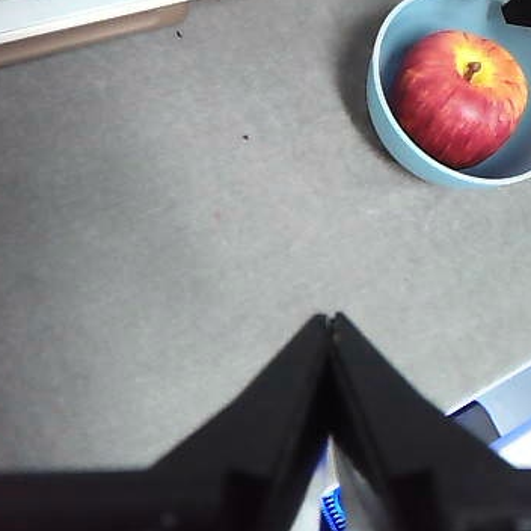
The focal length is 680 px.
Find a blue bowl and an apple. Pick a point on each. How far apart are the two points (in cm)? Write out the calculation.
Blue bowl: at (439, 8), depth ≈ 40.3 cm
Apple: at (459, 97), depth ≈ 36.5 cm
Gap across the image ≈ 5.8 cm
Depth gap = 40.3 − 36.5 = 3.8 cm
Distance = √(gap across the image² + depth gap²) = √(5.8² + 3.8²) = 6.9 cm
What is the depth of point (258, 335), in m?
0.349
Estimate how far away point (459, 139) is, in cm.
37.2
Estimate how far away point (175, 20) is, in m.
0.394
